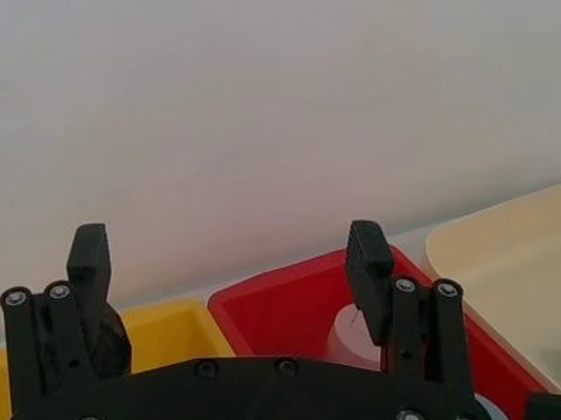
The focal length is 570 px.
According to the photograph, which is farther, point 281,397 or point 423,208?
point 423,208

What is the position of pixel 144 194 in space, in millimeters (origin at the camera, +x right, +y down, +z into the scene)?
(-103, -12, 418)

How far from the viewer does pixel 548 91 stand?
627mm

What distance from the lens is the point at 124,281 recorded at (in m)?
0.45

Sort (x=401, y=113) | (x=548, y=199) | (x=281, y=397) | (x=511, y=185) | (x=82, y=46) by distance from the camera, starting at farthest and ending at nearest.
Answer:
(x=511, y=185) → (x=548, y=199) → (x=401, y=113) → (x=82, y=46) → (x=281, y=397)

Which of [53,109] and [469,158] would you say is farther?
[469,158]

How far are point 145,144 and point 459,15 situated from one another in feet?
0.95

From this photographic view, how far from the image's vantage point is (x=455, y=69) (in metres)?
0.52

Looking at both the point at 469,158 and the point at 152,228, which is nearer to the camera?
the point at 152,228

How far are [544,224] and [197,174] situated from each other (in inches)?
15.35

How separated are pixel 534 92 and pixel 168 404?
1.978ft

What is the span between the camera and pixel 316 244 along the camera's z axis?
0.57 meters

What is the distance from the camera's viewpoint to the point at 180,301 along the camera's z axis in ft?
1.33

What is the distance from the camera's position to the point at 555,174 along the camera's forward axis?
0.74 m

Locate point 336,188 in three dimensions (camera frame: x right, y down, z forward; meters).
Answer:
(0.051, -0.021, 0.536)

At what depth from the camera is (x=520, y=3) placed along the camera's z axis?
0.52m

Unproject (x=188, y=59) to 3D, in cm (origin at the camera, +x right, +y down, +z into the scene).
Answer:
(-6.2, -10.2, 37.5)

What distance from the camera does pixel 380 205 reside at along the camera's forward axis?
1.934 ft

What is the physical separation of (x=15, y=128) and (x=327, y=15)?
234 millimetres

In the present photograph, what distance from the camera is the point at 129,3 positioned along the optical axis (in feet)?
1.09

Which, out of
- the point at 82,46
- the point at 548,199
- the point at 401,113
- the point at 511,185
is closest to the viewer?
the point at 82,46

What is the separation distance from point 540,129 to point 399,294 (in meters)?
0.58

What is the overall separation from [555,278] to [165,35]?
0.46 m
